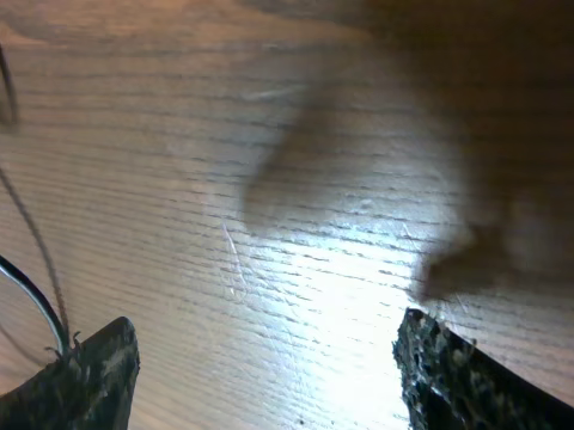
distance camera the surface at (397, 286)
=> 106 millimeters
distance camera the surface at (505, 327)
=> 100 millimeters
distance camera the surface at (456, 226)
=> 95 millimeters
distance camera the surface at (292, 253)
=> 115 millimeters
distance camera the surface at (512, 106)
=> 81 millimeters
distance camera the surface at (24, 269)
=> 175 millimeters
